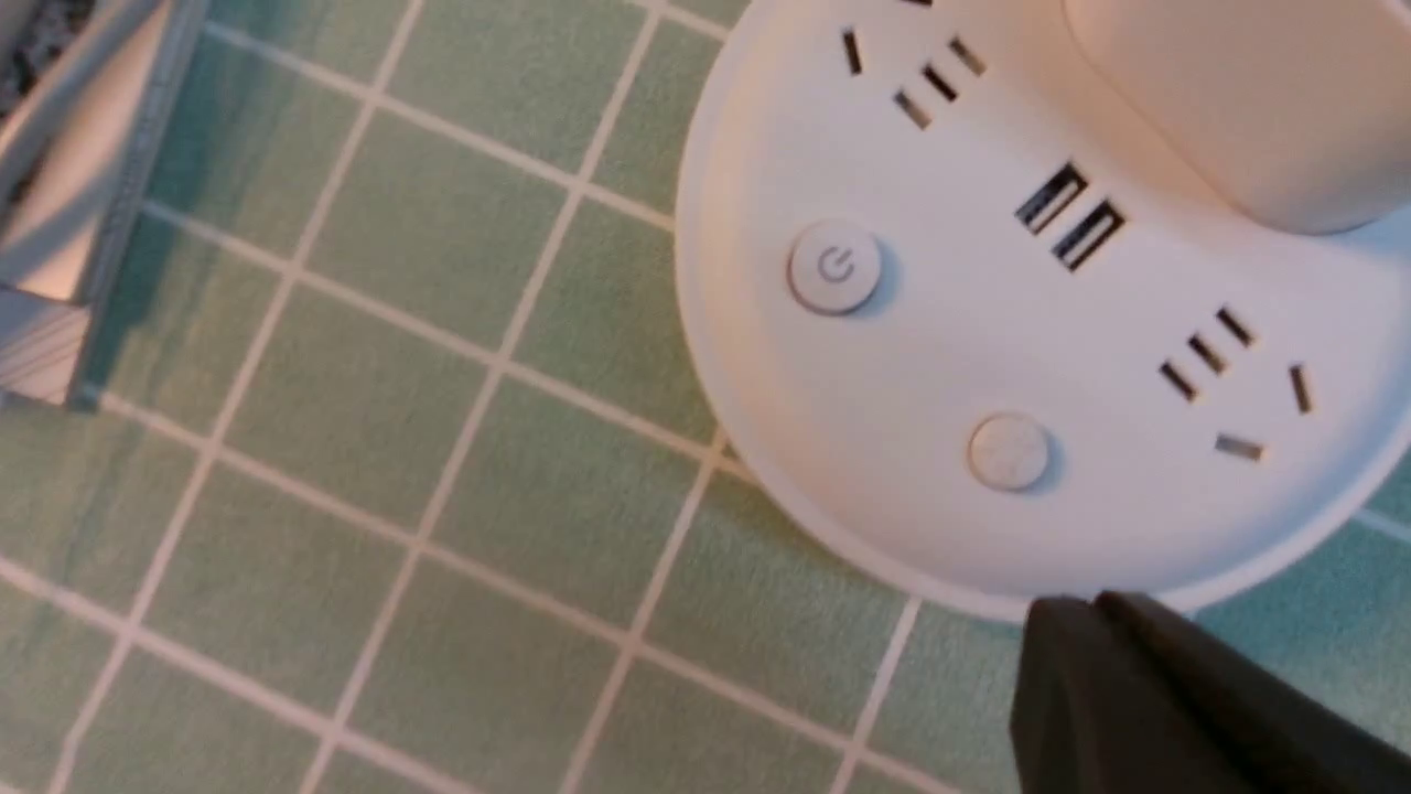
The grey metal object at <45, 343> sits 8.0 inches from the camera.
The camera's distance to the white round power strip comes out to 6.6 inches.
